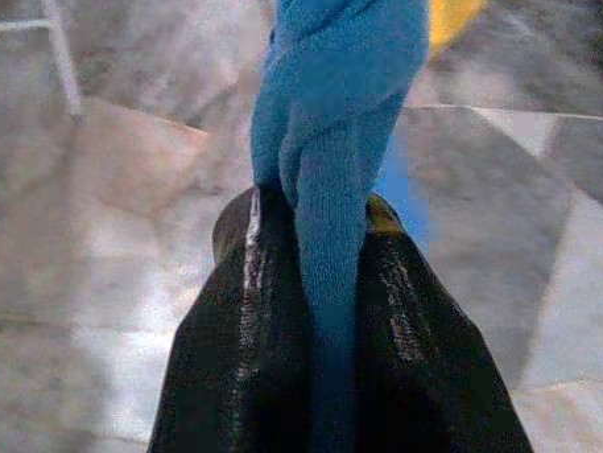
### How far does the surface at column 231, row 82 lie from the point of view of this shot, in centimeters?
99.5 centimeters

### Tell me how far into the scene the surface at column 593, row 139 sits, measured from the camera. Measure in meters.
0.835 meters

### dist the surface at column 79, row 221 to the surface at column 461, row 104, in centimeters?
67.1 centimeters

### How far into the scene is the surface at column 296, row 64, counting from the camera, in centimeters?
6.5 centimeters

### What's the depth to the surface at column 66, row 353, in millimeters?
795 millimeters

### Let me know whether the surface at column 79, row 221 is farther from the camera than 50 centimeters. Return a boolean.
true

